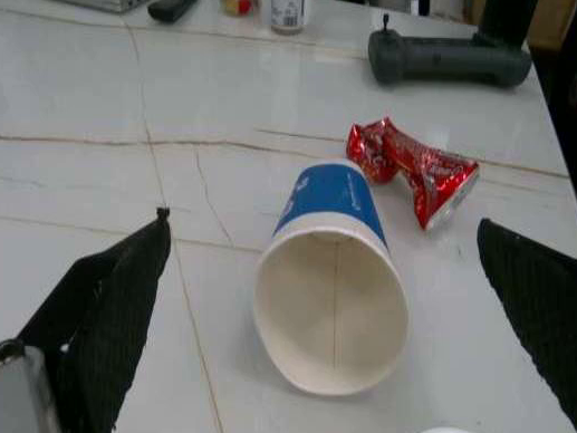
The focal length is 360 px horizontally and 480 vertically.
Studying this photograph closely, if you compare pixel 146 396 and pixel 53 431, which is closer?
pixel 53 431

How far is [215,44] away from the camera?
57.8 centimetres

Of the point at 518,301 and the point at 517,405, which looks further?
the point at 517,405

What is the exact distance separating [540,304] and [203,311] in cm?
21.7

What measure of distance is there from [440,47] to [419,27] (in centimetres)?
20.5

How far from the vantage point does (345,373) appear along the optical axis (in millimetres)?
226

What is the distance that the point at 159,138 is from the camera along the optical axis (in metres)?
0.40

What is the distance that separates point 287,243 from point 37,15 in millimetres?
669

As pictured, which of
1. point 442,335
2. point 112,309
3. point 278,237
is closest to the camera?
point 112,309

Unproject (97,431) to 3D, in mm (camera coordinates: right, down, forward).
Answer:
(-40, 34, 75)

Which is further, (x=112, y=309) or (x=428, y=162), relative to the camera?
(x=428, y=162)

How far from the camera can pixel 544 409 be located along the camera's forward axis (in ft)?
0.74

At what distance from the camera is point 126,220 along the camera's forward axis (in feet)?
1.06

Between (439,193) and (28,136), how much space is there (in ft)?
1.41

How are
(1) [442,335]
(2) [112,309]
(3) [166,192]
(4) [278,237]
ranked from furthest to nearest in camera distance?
(3) [166,192]
(1) [442,335]
(4) [278,237]
(2) [112,309]

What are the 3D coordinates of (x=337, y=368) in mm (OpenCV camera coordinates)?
(31, 72, 226)

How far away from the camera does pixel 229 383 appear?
0.758ft

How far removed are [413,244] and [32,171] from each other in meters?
0.37

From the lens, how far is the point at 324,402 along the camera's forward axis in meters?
0.23

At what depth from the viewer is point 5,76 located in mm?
489

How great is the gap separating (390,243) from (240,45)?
38.2 cm

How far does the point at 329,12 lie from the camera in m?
0.69

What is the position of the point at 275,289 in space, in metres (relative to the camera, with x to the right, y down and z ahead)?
(-0.008, 0.033, 0.217)
